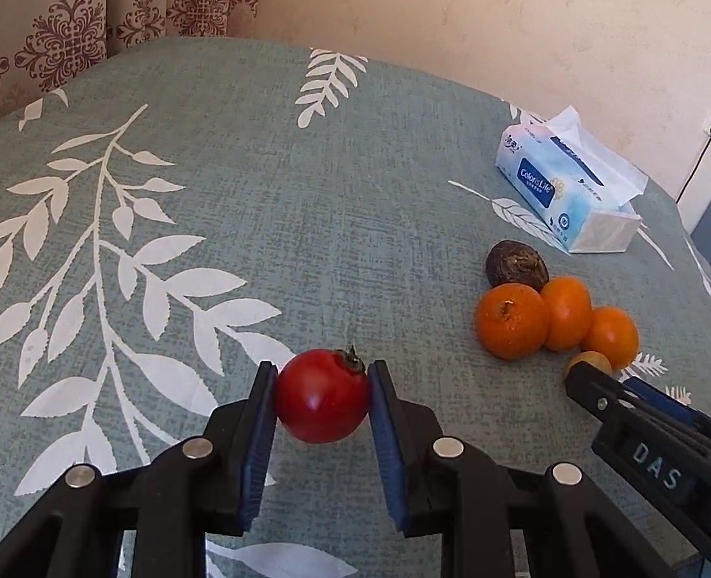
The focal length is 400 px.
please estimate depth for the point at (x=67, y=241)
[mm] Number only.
171

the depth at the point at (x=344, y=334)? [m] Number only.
0.186

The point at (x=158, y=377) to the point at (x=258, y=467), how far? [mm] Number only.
87

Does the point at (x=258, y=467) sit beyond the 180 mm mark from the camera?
no

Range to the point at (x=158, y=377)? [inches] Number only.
5.8

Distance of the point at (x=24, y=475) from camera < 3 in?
no

